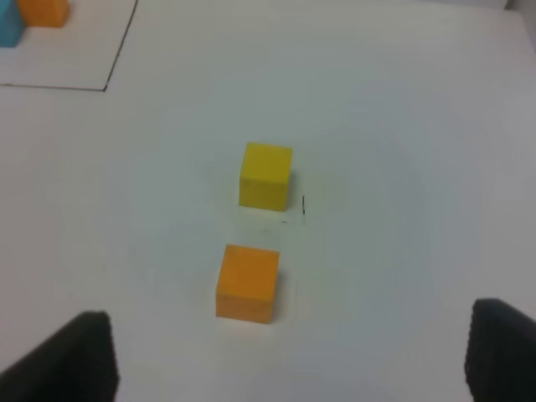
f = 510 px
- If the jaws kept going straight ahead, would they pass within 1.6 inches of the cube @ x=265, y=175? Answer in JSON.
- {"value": false}
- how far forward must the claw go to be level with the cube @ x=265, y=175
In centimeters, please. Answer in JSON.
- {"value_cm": 30}
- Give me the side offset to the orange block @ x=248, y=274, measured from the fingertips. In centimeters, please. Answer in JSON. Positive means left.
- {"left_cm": 1}
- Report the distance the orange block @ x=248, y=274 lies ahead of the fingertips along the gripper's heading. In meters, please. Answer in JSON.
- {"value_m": 0.22}
